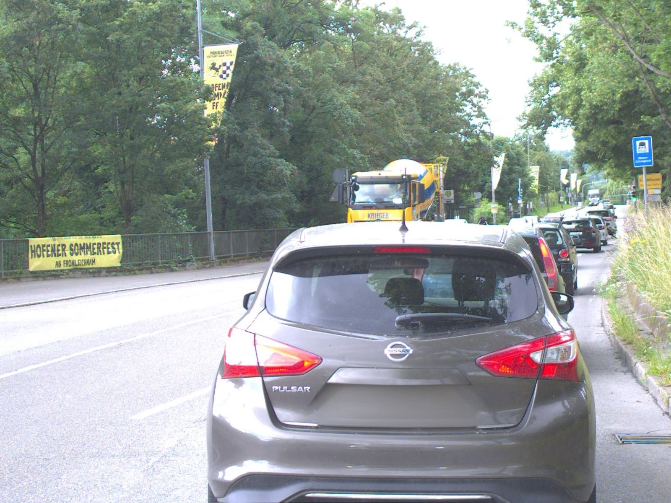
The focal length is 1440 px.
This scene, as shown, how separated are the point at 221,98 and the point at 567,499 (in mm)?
40485

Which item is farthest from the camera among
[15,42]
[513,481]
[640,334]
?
[15,42]

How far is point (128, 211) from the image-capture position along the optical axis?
47727mm

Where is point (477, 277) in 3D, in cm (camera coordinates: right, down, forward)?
(62, 11, 629)

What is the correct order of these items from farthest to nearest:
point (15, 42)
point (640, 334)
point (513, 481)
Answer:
point (15, 42) > point (640, 334) > point (513, 481)

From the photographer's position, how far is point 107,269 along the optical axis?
41.8 m

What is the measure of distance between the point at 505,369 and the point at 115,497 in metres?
2.88

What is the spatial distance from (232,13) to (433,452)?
55.1m

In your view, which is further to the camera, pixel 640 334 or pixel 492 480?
pixel 640 334

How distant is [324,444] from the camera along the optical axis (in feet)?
19.9

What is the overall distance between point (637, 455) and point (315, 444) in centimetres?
400

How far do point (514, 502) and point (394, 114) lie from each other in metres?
65.8

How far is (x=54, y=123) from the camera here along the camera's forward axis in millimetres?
45726

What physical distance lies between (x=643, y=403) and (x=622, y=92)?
3989 centimetres

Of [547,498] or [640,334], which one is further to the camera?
[640,334]

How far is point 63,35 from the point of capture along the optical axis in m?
43.7

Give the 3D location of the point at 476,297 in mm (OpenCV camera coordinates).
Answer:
(604, 198, 6170)

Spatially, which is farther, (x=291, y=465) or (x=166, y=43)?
(x=166, y=43)

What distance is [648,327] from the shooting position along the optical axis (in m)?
16.8

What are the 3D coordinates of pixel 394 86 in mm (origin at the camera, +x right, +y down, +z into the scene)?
(2854, -7904, 69458)

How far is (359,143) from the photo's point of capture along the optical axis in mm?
61199

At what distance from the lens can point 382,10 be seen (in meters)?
78.9

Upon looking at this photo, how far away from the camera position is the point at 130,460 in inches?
365
